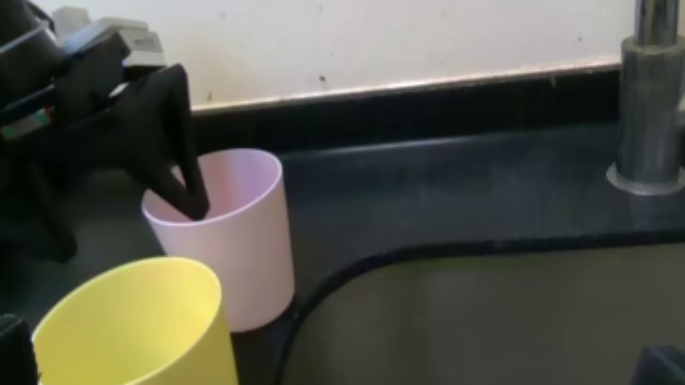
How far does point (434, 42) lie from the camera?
477mm

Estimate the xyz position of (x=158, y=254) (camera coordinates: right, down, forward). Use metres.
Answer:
(-0.130, 0.043, 0.435)

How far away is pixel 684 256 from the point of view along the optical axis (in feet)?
1.201

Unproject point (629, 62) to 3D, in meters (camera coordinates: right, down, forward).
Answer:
(0.172, -0.078, 0.367)

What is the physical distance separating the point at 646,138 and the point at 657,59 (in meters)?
0.051

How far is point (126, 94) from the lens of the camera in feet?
0.911

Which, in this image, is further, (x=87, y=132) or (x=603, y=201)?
(x=603, y=201)

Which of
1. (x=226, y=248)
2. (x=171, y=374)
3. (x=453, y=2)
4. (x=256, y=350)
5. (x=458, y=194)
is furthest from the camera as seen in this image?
(x=453, y=2)

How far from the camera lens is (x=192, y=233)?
303 millimetres

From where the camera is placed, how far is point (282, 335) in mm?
344

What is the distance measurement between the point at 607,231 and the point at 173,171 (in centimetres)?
25.3

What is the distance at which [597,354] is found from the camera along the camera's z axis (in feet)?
1.310

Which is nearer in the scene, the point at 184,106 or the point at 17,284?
the point at 184,106

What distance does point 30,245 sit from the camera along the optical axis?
1.106 ft

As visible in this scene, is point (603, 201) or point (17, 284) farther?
point (17, 284)

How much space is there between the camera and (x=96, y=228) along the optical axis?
1.570 ft

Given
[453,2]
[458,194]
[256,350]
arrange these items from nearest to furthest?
1. [256,350]
2. [458,194]
3. [453,2]

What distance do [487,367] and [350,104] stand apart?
0.725 feet

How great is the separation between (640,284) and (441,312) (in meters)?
0.120

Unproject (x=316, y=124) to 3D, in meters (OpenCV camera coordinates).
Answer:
(-0.022, -0.056, 0.505)

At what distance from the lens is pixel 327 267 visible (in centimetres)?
38.7

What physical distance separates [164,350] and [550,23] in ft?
1.177

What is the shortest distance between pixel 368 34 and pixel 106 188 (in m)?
0.262
